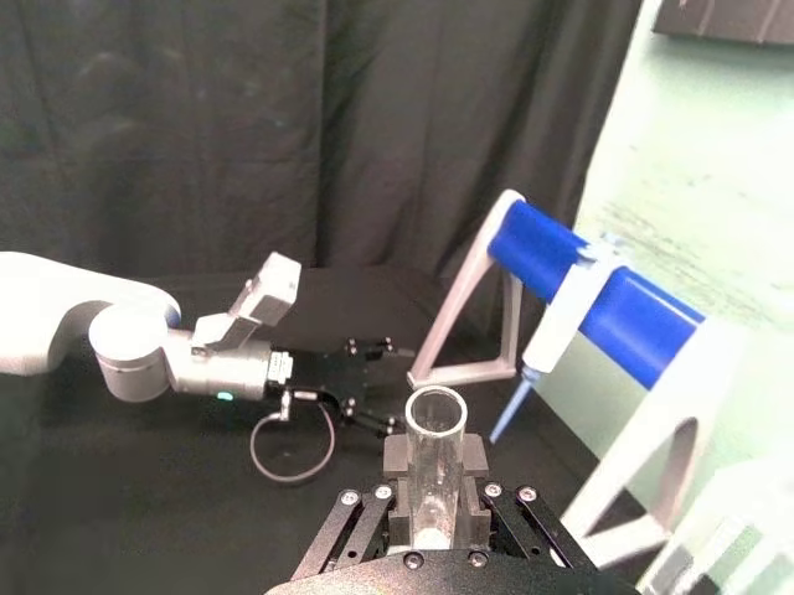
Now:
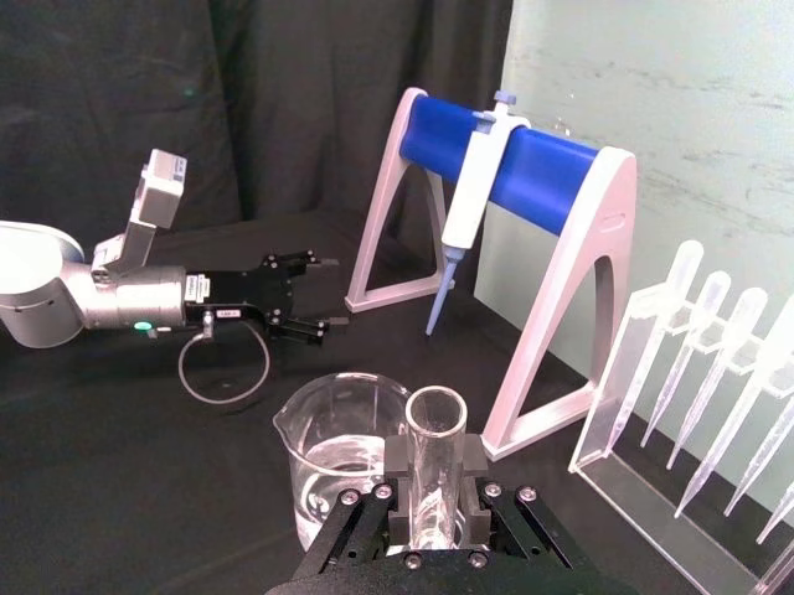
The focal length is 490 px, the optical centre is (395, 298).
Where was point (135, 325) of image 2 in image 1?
[218, 394]
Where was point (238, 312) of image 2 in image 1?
[315, 396]
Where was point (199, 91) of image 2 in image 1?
[299, 146]
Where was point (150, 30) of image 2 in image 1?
[266, 90]
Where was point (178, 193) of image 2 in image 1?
[289, 301]
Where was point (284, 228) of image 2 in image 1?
[353, 282]
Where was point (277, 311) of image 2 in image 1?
[351, 401]
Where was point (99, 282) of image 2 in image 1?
[196, 354]
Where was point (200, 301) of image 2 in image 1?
[281, 382]
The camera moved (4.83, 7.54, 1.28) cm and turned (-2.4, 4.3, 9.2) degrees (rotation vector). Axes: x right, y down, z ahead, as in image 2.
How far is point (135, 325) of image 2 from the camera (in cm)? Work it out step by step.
In image 1: (218, 394)
Lens distortion: small
Corrected for the turn = (218, 394) rotated by (2.4, -4.3, -9.2) degrees = (194, 406)
Parallax in y = 406 - 325 = 81 px
Pixels from centre = 406 - 298 = 108 px
Depth = (focal length * move down - pixels from centre * move ahead) / parallax = (490 * 7.54 - 108 * 1.28) / 81 = (3694.6 - 138.24) / 81 = 3556.36 / 81 = 43.9 cm
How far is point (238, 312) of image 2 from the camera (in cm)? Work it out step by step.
In image 1: (315, 396)
Lens distortion: small
Corrected for the turn = (315, 396) rotated by (2.4, -4.3, -9.2) degrees = (293, 391)
Parallax in y = 391 - 312 = 79 px
Pixels from centre = 391 - 298 = 93 px
Depth = (focal length * move down - pixels from centre * move ahead) / parallax = (490 * 7.54 - 93 * 1.28) / 79 = (3694.6 - 119.04) / 79 = 3575.56 / 79 = 45.3 cm
